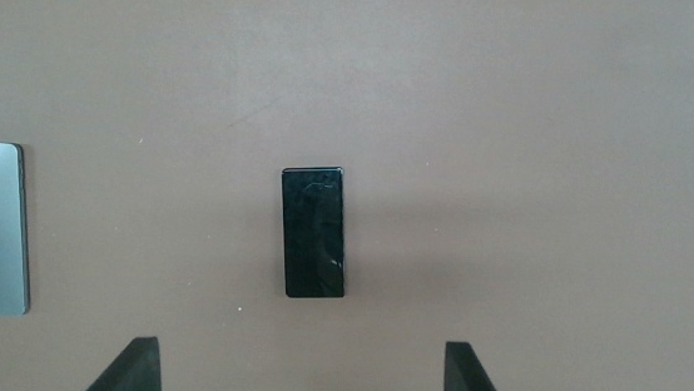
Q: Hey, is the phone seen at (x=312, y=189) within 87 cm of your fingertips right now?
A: yep
